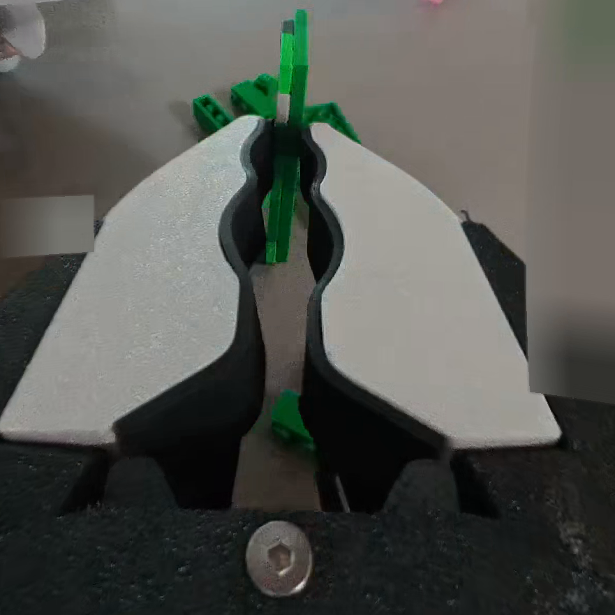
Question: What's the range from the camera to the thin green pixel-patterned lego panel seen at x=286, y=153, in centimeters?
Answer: 13.4 centimeters

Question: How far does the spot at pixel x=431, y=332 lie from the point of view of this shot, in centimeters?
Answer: 7.9 centimeters

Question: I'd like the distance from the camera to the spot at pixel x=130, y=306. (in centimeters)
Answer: 8.0 centimeters

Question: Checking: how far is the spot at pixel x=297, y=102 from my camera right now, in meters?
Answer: 0.122 meters

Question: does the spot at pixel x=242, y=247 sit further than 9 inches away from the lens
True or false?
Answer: false

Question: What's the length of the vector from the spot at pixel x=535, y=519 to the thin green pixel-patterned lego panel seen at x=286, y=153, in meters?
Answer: 0.095 meters

